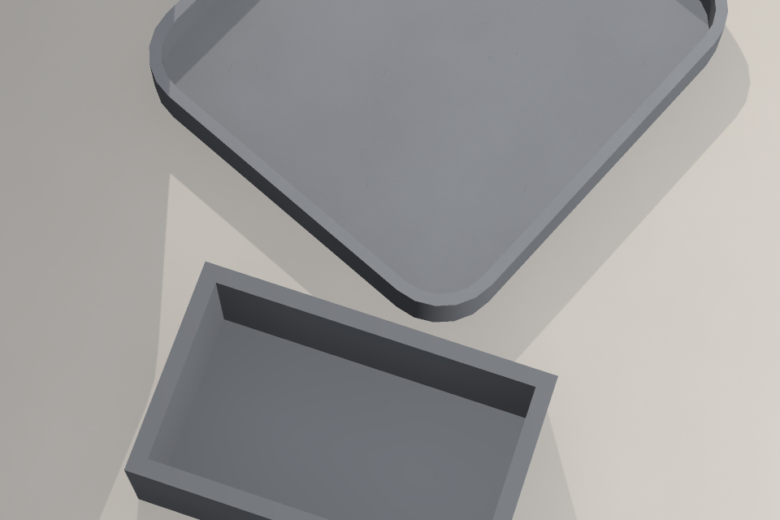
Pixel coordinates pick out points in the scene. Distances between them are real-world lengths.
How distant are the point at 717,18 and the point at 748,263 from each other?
103mm

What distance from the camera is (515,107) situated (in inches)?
33.36

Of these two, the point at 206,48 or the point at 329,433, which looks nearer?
the point at 329,433

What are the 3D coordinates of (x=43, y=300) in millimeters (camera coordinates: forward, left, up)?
(821, 140, -16)

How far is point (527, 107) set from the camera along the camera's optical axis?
2.780ft

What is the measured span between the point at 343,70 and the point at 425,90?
0.035m

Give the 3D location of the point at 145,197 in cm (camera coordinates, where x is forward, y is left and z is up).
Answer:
(83.6, 10.0, 2.6)

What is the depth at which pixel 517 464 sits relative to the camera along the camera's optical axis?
29.54 inches

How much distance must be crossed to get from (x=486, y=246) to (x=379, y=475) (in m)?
0.105

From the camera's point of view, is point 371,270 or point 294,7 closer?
point 371,270

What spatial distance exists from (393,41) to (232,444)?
7.29 inches

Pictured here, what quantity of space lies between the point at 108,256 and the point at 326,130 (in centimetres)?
10.3

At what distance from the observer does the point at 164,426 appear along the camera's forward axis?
2.501 ft

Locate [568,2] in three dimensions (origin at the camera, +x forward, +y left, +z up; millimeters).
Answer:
(863, -76, 109)

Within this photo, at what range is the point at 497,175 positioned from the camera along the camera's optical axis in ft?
2.748

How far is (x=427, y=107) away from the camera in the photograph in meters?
0.847

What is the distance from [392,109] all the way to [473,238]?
0.216ft

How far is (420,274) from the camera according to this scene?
0.823 meters

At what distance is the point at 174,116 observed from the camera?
846 millimetres

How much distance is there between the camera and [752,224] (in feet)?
2.739
